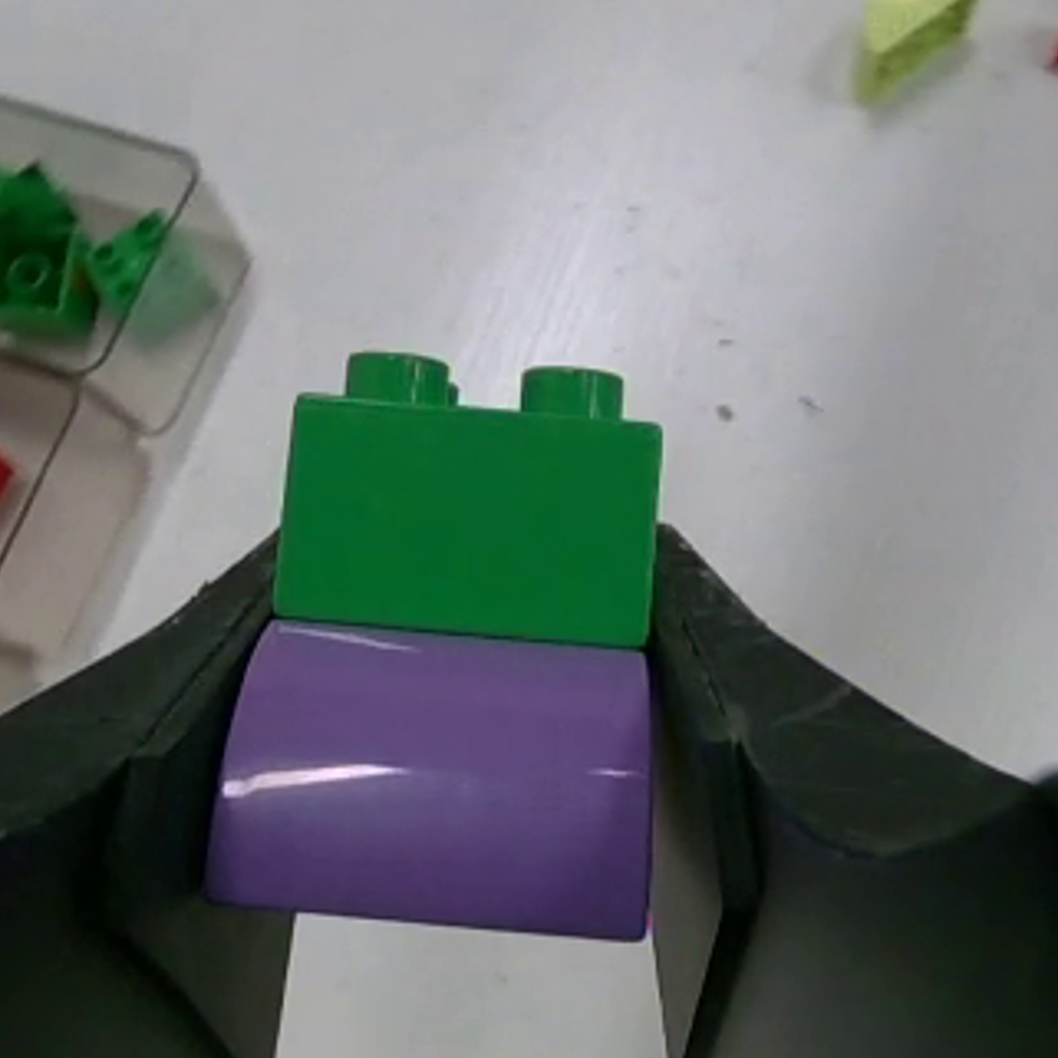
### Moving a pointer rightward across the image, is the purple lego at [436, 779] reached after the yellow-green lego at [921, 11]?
no

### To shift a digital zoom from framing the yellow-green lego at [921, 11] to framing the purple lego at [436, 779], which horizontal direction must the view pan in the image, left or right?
left

